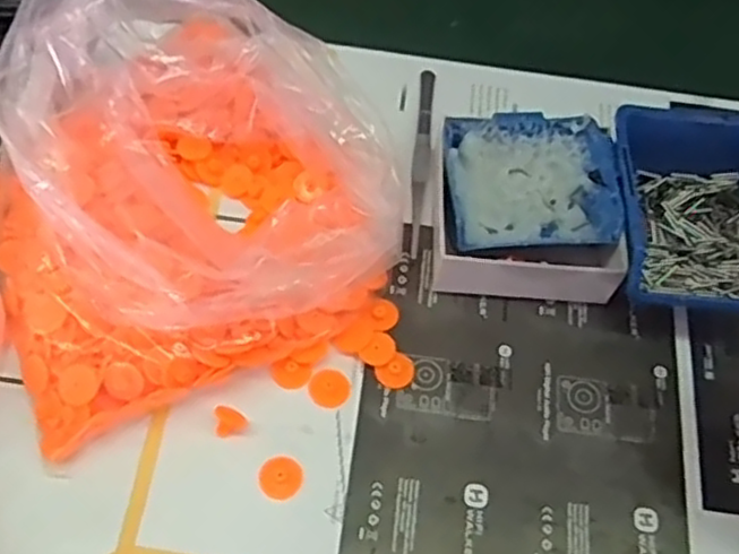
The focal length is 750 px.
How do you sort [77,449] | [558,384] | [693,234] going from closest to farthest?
[77,449] < [558,384] < [693,234]

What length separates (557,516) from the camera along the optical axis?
392mm

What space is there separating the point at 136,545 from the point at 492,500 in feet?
0.609

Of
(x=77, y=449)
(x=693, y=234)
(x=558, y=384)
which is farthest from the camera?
(x=693, y=234)

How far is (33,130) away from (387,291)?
21.6 centimetres

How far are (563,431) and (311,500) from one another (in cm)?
14.5

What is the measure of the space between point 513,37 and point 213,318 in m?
0.889

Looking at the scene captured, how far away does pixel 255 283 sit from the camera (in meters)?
0.401

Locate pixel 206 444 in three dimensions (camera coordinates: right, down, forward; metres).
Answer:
(-0.088, 0.091, 0.397)

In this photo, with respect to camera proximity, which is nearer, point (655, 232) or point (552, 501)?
point (552, 501)

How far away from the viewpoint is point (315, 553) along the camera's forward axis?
0.374m

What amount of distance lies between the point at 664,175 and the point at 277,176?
0.827 feet

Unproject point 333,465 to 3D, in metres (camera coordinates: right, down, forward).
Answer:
(-0.020, 0.102, 0.398)

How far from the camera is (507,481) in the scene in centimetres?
40.0

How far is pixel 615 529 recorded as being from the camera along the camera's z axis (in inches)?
15.43

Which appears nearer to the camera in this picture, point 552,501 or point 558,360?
point 552,501

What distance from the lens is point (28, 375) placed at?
0.397m

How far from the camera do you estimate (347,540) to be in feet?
1.243

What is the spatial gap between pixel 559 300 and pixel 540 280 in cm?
1.9

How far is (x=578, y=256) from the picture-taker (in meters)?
0.455

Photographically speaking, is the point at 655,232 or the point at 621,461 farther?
the point at 655,232

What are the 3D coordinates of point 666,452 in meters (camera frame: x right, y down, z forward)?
(0.165, 0.098, 0.412)

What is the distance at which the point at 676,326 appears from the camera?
0.451 metres
